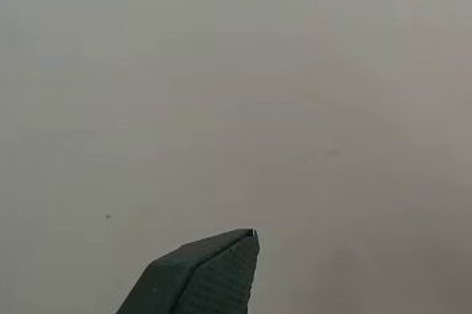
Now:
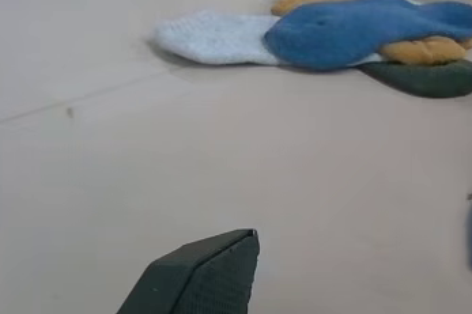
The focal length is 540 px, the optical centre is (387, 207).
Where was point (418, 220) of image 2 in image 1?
out of view
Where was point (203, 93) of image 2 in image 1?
out of view
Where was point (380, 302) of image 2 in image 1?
out of view
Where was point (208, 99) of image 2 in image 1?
out of view
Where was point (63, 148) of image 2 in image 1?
out of view
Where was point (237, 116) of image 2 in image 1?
out of view
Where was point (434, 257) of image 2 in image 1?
out of view
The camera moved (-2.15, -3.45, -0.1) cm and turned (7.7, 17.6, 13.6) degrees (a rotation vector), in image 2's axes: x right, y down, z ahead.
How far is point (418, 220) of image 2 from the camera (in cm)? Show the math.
In image 1: out of view, so can't triangulate
Depth by eye ≈ 24.5 cm
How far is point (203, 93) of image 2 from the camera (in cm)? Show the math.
In image 1: out of view, so can't triangulate
Depth by eye ≈ 31.6 cm
